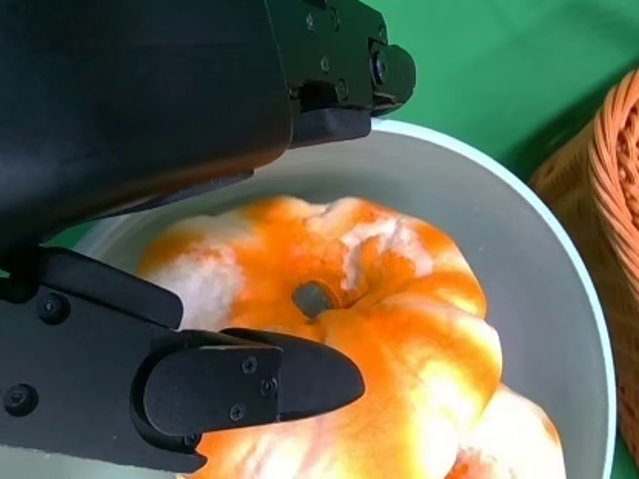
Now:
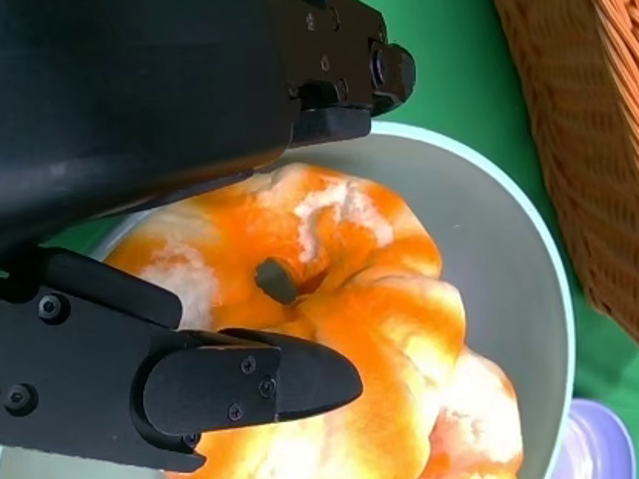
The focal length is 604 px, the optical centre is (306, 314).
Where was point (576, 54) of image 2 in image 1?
[614, 292]
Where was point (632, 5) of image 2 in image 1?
out of view
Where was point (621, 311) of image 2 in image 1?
out of view
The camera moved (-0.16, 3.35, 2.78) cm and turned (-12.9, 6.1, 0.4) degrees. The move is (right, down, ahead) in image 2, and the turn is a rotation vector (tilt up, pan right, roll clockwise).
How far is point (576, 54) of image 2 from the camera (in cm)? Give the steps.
In image 1: (614, 292)
Lens distortion: small
With the camera's turn undone = (614, 292) rotated by (12.9, -6.1, -0.4) degrees = (545, 155)
Shift in y = 155 - 54 = 101 px
Pixels from centre = 155 - 314 = -159 px
Depth = (focal length * move down - pixels from centre * move ahead) / shift = (604 * 3.35 - (-159) * 2.78) / 101 = (2023.4 - (-442.02)) / 101 = 2465.42 / 101 = 24.4 cm
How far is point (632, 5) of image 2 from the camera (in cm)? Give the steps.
In image 1: out of view, so can't triangulate
Depth ≈ 19.6 cm
